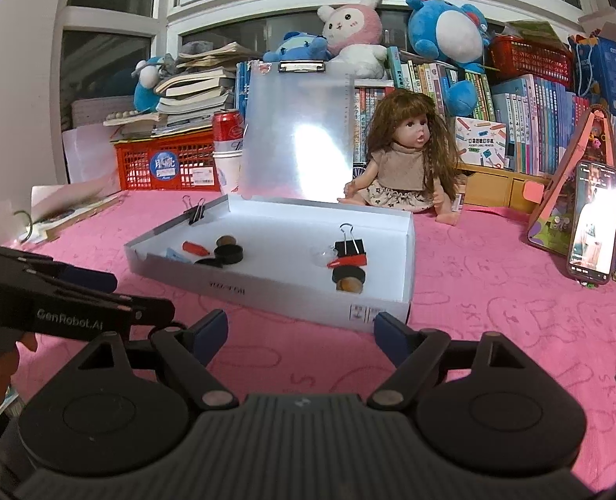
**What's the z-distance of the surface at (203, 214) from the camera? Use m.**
Roughly 0.417 m

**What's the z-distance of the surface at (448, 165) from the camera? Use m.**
Roughly 0.467 m

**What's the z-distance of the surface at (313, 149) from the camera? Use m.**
Roughly 0.547 m

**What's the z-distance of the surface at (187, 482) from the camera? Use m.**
Roughly 0.033 m

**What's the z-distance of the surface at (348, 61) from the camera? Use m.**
Roughly 0.549 m

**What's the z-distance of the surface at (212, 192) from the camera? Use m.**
Roughly 0.638 m

